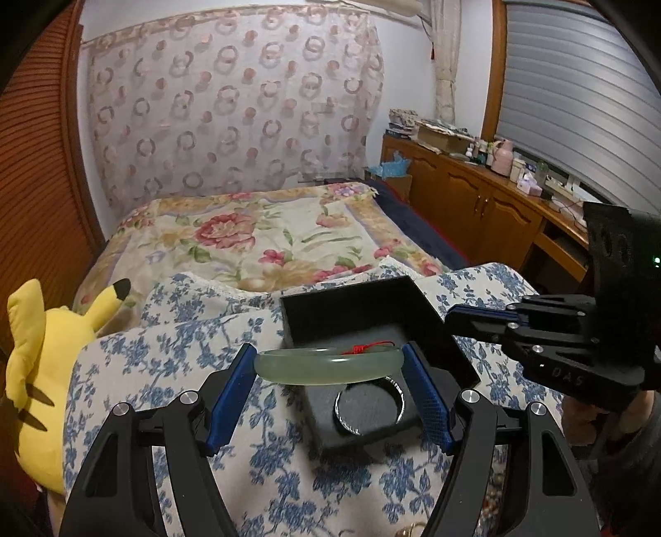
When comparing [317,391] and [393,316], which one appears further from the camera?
[393,316]

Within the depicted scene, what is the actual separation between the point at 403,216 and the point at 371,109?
1260 millimetres

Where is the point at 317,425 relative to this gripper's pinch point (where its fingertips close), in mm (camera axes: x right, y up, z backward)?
(-7, -51, -4)

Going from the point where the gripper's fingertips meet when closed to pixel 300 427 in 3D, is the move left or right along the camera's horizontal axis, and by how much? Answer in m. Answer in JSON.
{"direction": "left", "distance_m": 0.024}

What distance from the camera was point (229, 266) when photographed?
0.759m

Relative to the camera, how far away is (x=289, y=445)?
169 mm

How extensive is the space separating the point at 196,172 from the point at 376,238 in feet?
4.926

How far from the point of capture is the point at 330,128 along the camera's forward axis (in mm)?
1755

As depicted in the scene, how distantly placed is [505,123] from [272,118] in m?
1.745

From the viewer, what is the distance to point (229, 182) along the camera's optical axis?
1.768 m

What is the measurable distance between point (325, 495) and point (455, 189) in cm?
167.8

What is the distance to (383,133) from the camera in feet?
6.407

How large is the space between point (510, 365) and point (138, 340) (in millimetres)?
424

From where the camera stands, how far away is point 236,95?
1.358 meters

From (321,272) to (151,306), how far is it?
0.488 m

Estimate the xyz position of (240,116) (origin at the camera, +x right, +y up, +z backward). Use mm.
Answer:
(-651, 1188, -1474)

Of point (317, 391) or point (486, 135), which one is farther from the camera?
point (486, 135)

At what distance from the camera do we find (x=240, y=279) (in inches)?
27.81

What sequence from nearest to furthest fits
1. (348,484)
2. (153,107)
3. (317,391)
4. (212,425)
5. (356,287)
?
(212,425) < (348,484) < (317,391) < (356,287) < (153,107)

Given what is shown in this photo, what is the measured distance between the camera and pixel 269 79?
1.362 metres

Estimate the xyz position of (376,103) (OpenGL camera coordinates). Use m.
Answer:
(0.380, 1.472, -1.710)

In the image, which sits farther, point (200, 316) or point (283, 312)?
point (200, 316)

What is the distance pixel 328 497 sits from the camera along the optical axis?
13.7 centimetres

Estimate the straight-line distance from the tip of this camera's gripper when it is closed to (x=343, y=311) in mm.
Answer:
109

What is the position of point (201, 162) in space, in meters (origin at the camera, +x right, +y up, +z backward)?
(-0.956, 0.882, -1.569)

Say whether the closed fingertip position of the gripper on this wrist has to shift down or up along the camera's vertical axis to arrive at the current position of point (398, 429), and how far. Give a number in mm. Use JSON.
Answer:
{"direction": "down", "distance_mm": 73}

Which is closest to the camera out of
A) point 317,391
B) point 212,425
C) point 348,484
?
point 212,425
